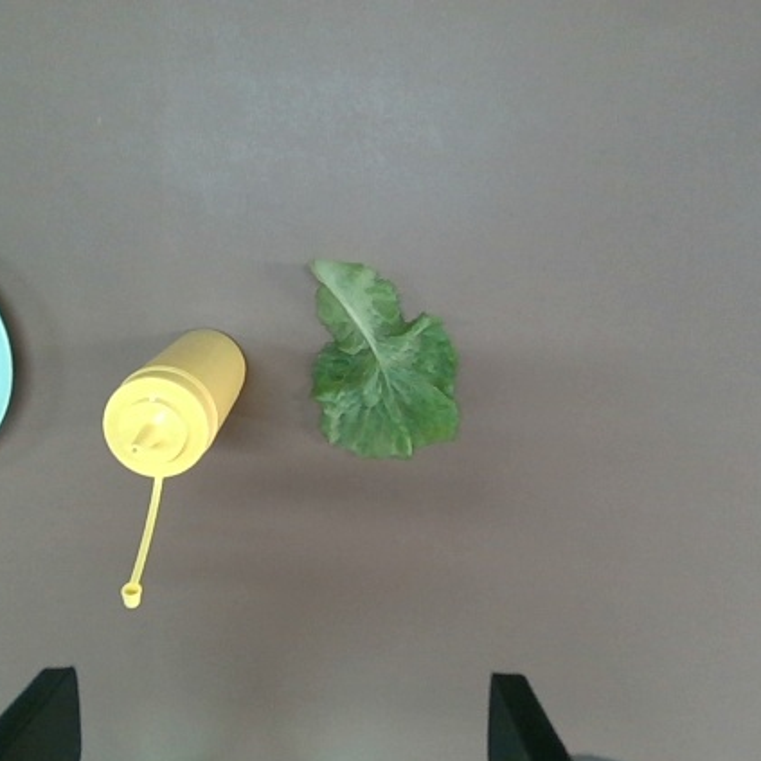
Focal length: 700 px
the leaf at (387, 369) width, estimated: 11 cm
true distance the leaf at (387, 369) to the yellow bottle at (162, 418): 21 cm
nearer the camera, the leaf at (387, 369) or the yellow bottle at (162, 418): The yellow bottle
